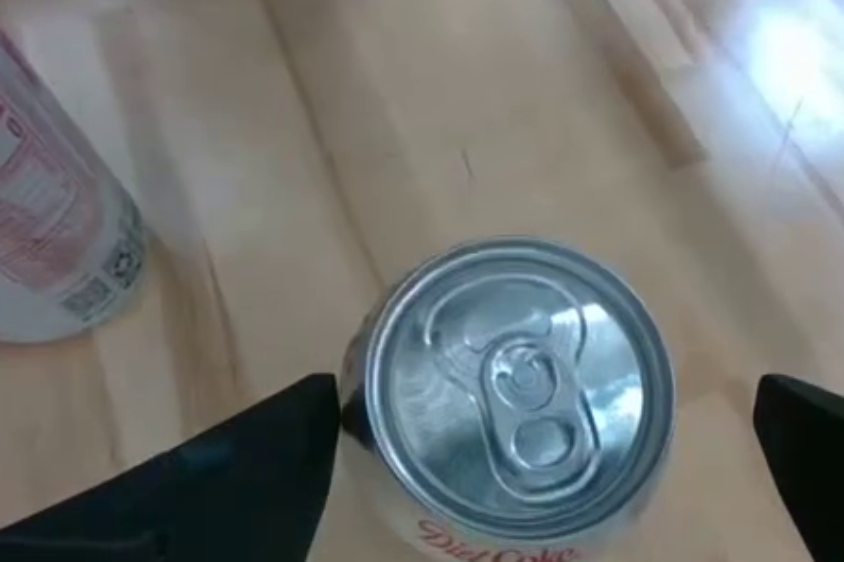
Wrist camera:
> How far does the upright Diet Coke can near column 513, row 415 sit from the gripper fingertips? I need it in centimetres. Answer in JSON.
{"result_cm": 1}
